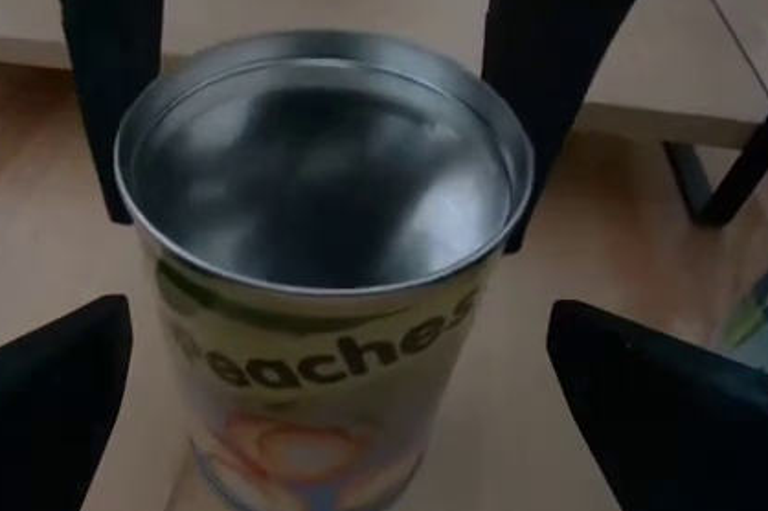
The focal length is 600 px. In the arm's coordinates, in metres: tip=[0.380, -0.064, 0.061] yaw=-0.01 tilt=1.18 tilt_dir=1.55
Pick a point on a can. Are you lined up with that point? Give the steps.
Can: at (326, 155)
Spot straight below the gripper: (354, 331)
Gap right in the picture ~ -0.006 m
Gap up in the picture ~ 0.019 m
Picture right, in the arm's axes = (cos(yaw), sin(yaw)) = (cos(-0.01), sin(-0.01)) = (1.000, -0.010)
Picture up, in the arm's axes = (-sin(yaw), cos(yaw)) = (0.010, 1.000)
Move = gap right * picture right + gap up * picture up = -0.006 * (1.000, -0.010) + 0.019 * (0.010, 1.000) = (-0.006, 0.019) m
Target = tip + move = (0.380, -0.064) + (-0.006, 0.019) = (0.374, -0.045) m
Length of the move = sqrt((-0.006)**2 + 0.019**2) = 0.01992 m
Lined up (within 0.02 m)? 0.01992 < 0.02, so yes
